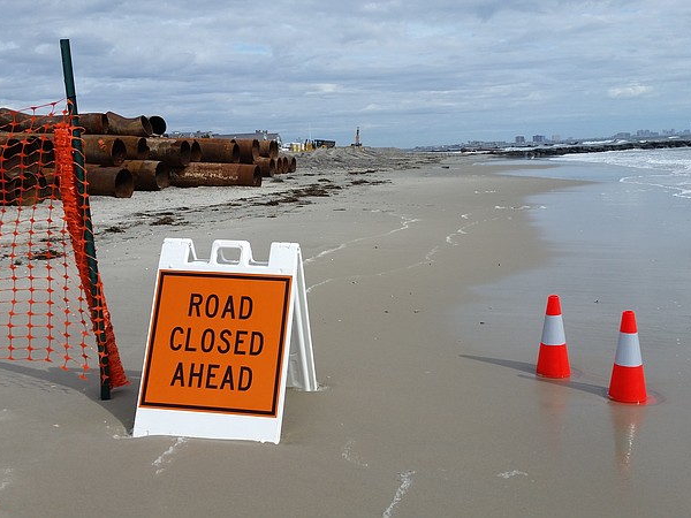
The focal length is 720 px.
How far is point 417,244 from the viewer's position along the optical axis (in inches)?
401

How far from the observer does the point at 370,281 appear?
24.7 feet

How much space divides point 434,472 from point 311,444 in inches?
25.8

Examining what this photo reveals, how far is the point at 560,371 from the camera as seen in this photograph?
4523 mm

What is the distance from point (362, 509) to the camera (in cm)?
293

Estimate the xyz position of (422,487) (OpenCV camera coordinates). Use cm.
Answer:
(33, 99, 311)

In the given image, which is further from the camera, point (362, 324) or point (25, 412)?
point (362, 324)

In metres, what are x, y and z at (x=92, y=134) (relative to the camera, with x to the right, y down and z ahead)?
(-7.20, -3.56, 20.66)

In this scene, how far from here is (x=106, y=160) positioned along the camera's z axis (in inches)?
722

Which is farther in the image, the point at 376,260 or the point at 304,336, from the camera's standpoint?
the point at 376,260

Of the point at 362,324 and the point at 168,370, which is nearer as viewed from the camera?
the point at 168,370

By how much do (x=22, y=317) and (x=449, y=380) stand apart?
12.4ft

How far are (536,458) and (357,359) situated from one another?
1.79 m

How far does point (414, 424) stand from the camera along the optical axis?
12.5 feet

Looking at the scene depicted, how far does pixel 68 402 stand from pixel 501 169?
117 ft

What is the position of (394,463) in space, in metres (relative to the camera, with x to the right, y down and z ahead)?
(0.23, 0.95, 3.33)

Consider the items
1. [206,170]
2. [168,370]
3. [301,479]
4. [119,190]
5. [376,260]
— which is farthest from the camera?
[206,170]

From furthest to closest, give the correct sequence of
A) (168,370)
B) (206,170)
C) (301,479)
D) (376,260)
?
(206,170)
(376,260)
(168,370)
(301,479)

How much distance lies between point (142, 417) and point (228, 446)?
494 mm

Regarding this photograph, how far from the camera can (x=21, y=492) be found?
3107 mm

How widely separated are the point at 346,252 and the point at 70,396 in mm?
5425

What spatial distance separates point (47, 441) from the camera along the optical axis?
3.62 m

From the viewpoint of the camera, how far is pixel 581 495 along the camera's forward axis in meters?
3.03
